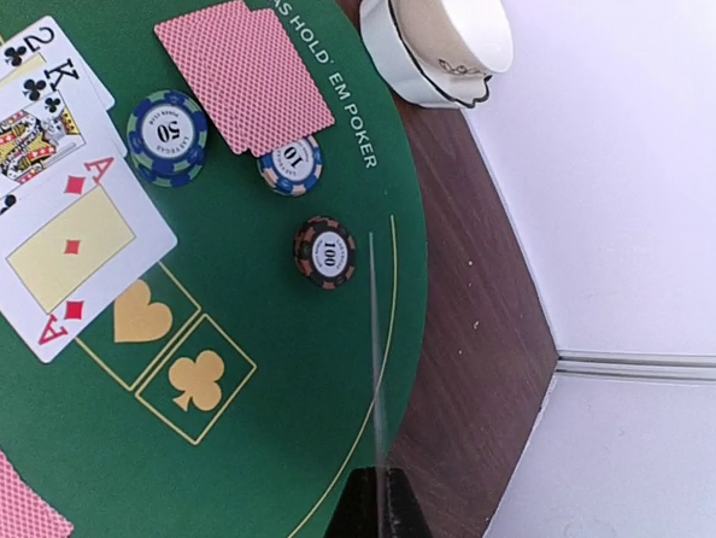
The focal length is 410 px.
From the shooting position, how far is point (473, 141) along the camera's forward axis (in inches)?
15.18

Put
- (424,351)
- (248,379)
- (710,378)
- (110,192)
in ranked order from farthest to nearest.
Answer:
(710,378), (424,351), (248,379), (110,192)

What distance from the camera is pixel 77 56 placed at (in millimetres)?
147

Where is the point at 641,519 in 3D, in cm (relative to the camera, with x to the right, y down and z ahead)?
(33.9, 30.2, 34.4)

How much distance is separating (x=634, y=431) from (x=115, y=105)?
2.099ft

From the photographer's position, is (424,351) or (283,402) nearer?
(283,402)

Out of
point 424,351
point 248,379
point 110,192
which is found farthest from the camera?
point 424,351

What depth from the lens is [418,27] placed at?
0.827ft

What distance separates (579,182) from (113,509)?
0.47m

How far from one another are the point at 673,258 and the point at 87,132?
1.731 feet

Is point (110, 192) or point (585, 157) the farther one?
point (585, 157)

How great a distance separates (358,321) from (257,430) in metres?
0.10

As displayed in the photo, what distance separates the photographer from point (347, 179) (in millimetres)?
266

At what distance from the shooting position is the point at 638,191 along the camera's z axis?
0.35 m

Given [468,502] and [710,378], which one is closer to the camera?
[468,502]

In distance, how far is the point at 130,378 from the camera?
0.551 ft

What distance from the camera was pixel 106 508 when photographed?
15.0 cm

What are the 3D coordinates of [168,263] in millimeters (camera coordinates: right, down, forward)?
(-92, -3, 184)

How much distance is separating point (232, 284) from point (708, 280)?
1.607 ft

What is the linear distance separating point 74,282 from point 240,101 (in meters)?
0.12

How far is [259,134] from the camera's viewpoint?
0.20m

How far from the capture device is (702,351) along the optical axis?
0.41 m

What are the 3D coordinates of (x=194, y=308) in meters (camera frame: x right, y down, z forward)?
(-0.082, 0.019, 0.193)
